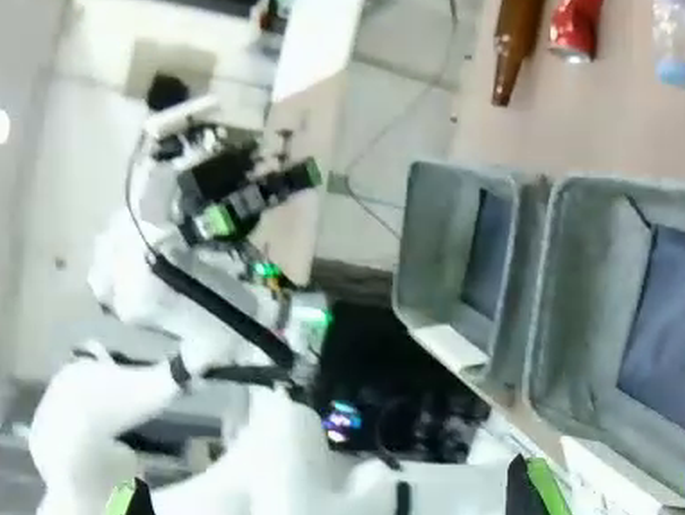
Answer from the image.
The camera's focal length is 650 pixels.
Find the depth of the red dented can. Tell me briefly.
About 69.4 cm.
